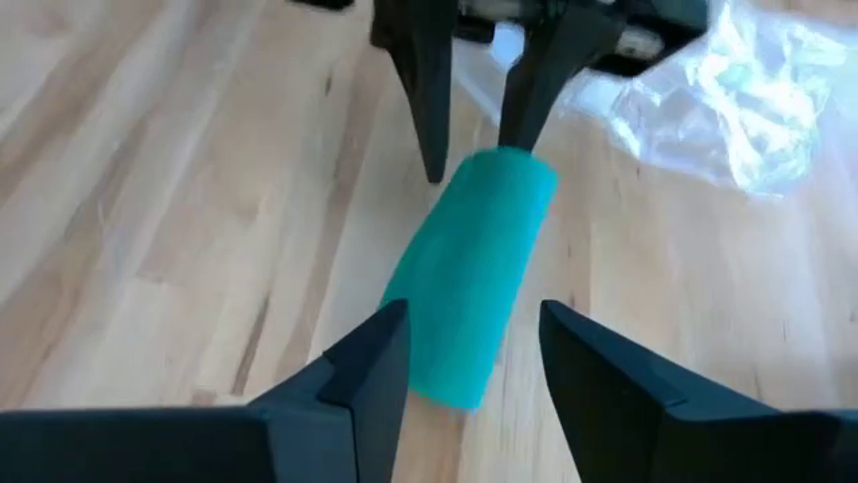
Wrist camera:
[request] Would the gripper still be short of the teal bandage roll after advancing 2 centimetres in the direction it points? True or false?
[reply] True
